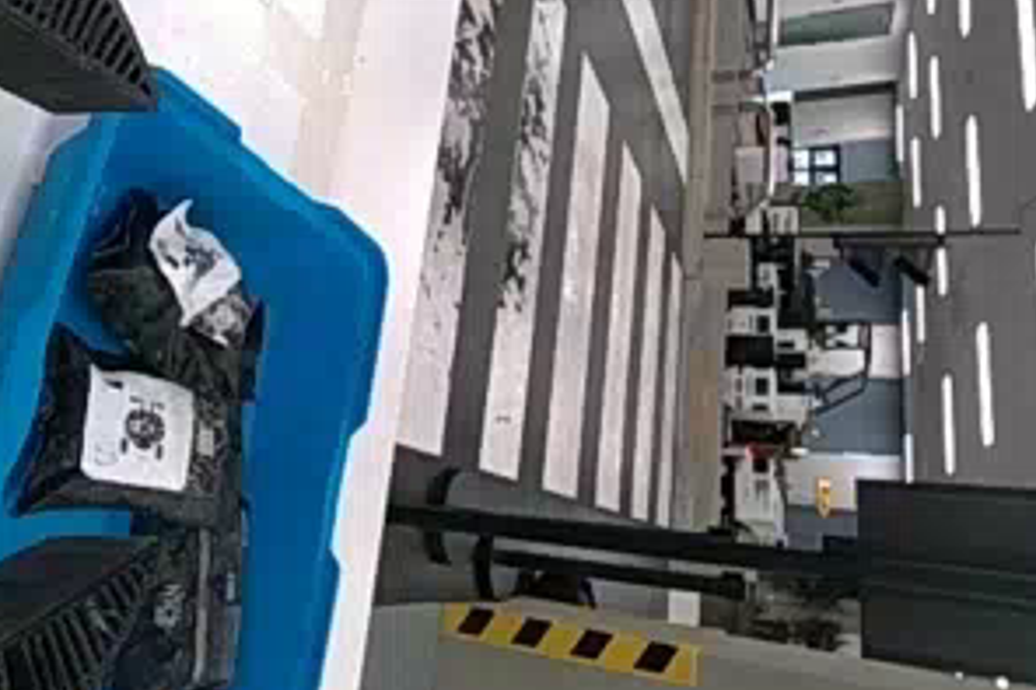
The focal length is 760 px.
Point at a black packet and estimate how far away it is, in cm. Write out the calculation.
Pixel: (208, 366)
Opposite edges: (103, 236), (254, 387)
Span in the image = √((254 − 103)² + (387 − 236)²) = 214 px
Actual span ≈ 11.6 cm
Depth = focal length × actual span ÷ span in the image = 760 × 11.6 ÷ 214 = 41.2 cm
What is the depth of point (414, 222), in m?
0.72
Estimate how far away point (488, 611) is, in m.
2.41
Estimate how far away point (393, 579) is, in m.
2.22
